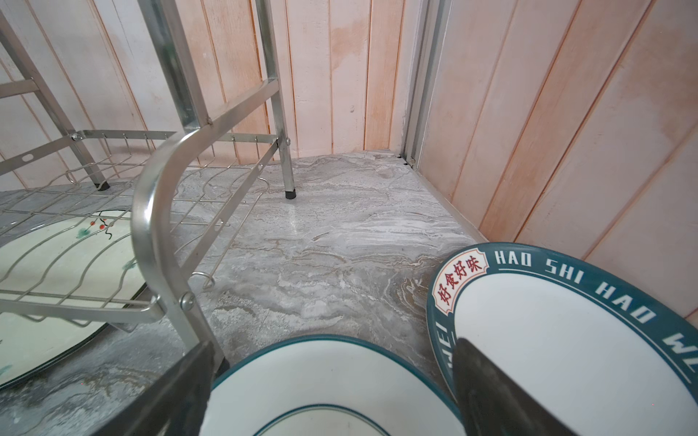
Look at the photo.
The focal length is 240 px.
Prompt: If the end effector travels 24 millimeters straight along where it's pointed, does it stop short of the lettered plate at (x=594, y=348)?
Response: Yes

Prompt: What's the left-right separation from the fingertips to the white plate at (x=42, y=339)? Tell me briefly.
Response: From here, 245 millimeters to the left.

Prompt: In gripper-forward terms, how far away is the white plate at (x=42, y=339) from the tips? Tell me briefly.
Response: It's 81 millimeters.

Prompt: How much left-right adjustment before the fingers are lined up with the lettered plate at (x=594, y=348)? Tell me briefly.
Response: About 203 millimeters to the right, I think.

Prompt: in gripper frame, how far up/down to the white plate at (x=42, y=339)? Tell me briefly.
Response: It's 96 millimeters down.

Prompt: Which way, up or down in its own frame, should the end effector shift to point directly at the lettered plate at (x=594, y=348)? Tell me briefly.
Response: It's down in the gripper's frame.

